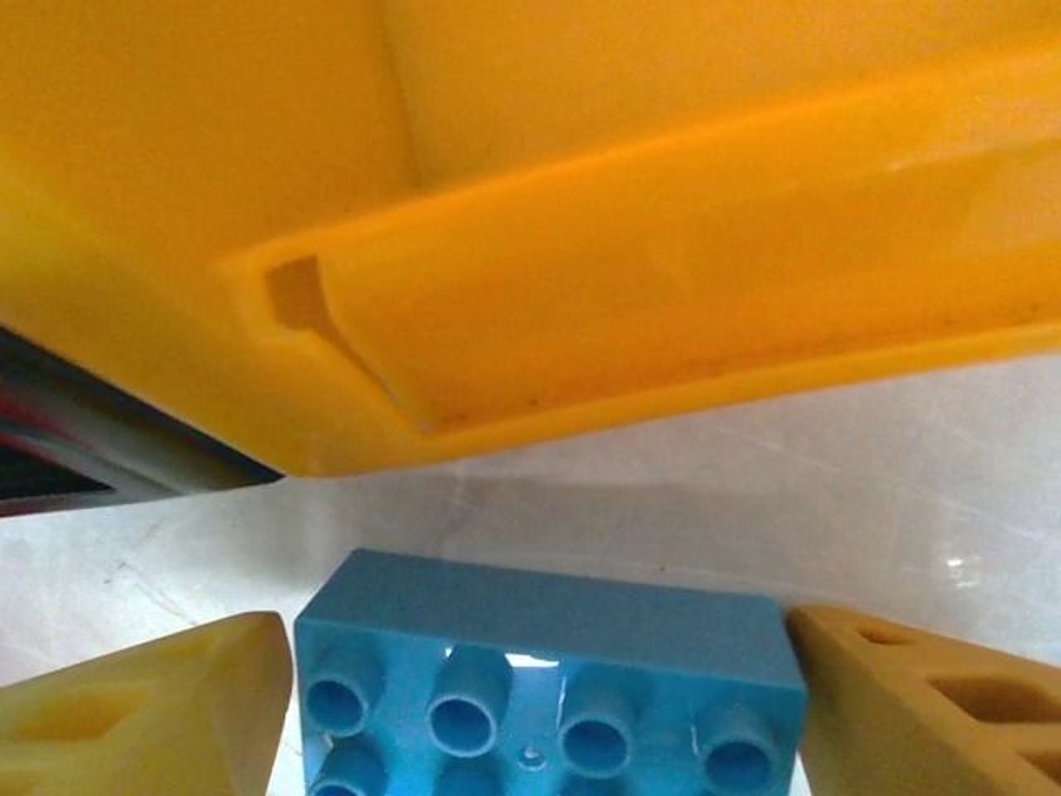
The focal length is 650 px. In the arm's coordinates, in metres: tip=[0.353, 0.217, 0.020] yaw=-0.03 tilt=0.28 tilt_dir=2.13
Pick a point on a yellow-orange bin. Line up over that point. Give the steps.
Yellow-orange bin: pixel (547, 216)
Spot straight below the gripper: (533, 645)
Offset right in the image ≈ 0.008 m
Offset up in the image ≈ 0.056 m
Image right, in the arm's axes = (cos(yaw), sin(yaw)) = (cos(-0.03), sin(-0.03)) = (1.000, -0.030)
Image up, in the arm's axes = (-sin(yaw), cos(yaw)) = (0.030, 1.000)
Move = offset right · image right + offset up · image up = 0.008 · (1.000, -0.030) + 0.056 · (0.030, 1.000) = (0.010, 0.056) m
New position = tip + move = (0.353, 0.217) + (0.010, 0.056) = (0.363, 0.273) m
Distance to move = √(0.010² + 0.056²) = 0.057 m
Lined up already (within 0.02 m)? 0.057 ≥ 0.02, so no
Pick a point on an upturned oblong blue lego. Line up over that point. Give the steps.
Upturned oblong blue lego: pixel (539, 672)
Spot straight below the gripper: (533, 645)
Offset right in the image ≈ 0.003 m
Offset up in the image ≈ 0.003 m
Image right, in the arm's axes = (cos(yaw), sin(yaw)) = (cos(-0.03), sin(-0.03)) = (1.000, -0.030)
Image up, in the arm's axes = (-sin(yaw), cos(yaw)) = (0.030, 1.000)
Move = offset right · image right + offset up · image up = 0.003 · (1.000, -0.030) + 0.003 · (0.030, 1.000) = (0.003, 0.003) m
New position = tip + move = (0.353, 0.217) + (0.003, 0.003) = (0.356, 0.220) m
Distance to move = √(0.003² + 0.003²) = 0.004 m
Lined up already (within 0.02 m)? 0.004 < 0.02, so yes
